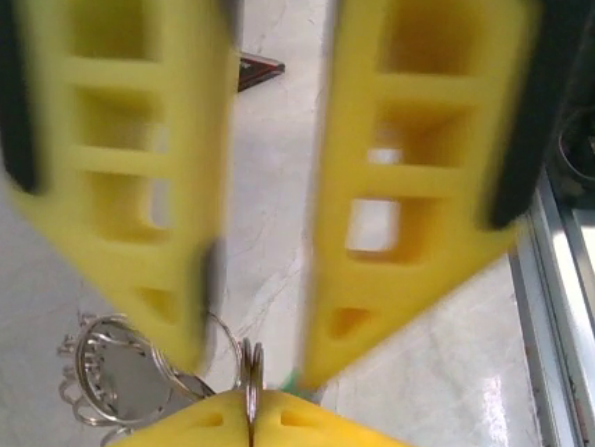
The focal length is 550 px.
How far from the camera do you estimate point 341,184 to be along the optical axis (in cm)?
6.6

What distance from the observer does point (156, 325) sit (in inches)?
2.93

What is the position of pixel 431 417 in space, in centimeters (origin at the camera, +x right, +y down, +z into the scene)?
(6.3, 9.1, 26.4)

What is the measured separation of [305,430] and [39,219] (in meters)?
0.046

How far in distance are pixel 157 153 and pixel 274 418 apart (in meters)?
0.042

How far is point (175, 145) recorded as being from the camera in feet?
0.211

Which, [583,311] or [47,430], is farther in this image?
[583,311]

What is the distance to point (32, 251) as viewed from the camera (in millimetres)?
318

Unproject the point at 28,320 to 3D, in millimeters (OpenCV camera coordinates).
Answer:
(-148, 54, 288)

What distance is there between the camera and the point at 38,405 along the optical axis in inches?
10.18

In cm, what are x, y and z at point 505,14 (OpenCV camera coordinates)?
(2.1, -2.2, 5.8)

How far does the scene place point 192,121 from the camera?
63 millimetres

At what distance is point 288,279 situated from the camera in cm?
31.1

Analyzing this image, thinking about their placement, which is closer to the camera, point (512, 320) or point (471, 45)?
point (471, 45)

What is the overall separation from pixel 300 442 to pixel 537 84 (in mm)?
53

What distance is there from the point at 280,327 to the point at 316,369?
0.218 meters

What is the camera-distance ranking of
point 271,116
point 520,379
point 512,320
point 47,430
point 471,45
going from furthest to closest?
point 271,116, point 512,320, point 520,379, point 47,430, point 471,45

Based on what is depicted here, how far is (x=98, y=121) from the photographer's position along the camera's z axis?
0.067 meters

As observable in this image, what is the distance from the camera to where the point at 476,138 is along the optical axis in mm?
63

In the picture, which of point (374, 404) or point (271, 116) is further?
point (271, 116)

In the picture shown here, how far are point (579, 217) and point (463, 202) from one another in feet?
1.037

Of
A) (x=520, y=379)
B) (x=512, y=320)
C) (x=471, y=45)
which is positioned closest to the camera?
(x=471, y=45)

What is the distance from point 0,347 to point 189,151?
0.268 m
